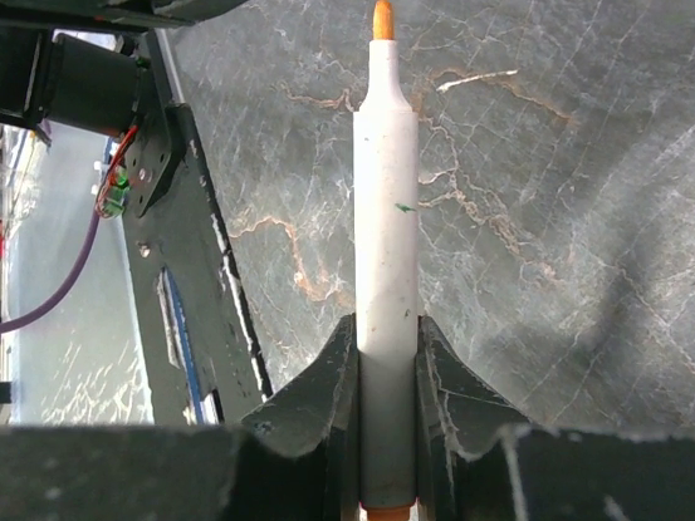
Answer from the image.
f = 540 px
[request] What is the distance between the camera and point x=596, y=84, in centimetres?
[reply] About 14.5 centimetres.
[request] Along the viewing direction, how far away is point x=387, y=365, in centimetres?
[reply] That's 11.1 centimetres.
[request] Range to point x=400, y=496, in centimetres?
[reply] 11.1 centimetres or so.
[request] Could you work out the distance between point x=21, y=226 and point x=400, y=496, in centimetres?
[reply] Looks like 83.4 centimetres.
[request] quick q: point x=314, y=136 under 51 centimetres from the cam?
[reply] Yes.
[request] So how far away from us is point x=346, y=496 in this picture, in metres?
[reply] I'd estimate 0.076 metres.
